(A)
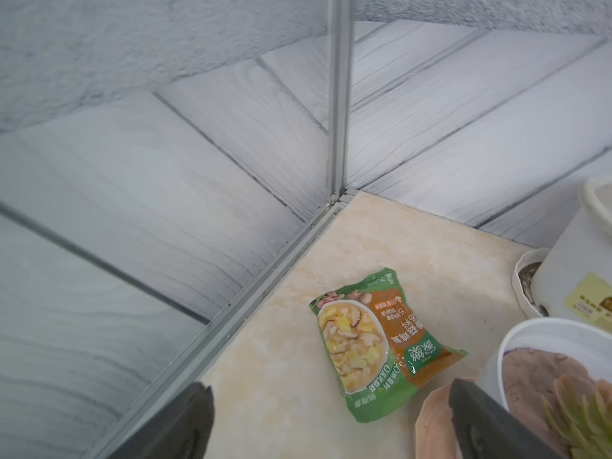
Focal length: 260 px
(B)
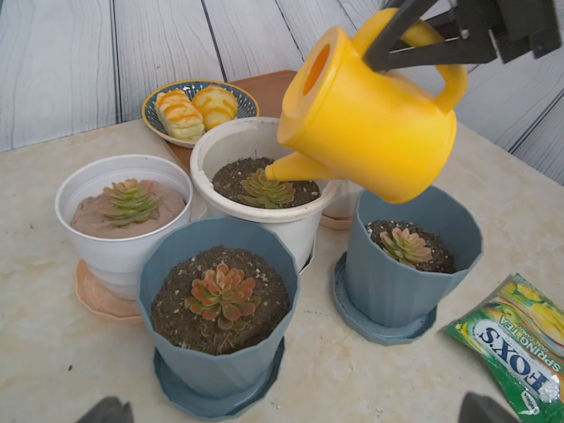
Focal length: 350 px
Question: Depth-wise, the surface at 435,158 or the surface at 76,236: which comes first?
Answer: surface at 435,158

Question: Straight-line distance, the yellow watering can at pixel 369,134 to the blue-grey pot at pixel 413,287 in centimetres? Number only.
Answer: 16.1

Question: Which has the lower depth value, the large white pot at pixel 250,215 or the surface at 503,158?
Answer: large white pot at pixel 250,215

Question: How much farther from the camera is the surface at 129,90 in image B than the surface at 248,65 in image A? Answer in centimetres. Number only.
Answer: 33.2

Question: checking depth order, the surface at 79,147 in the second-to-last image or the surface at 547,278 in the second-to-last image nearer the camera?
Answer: surface at 79,147 in the second-to-last image

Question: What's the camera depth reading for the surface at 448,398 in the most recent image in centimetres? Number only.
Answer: 37.9

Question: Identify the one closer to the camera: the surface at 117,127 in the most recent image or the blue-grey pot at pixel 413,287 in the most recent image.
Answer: blue-grey pot at pixel 413,287 in the most recent image

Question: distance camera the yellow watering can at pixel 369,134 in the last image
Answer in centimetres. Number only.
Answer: 25.6

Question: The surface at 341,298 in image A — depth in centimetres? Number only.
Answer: 31.4

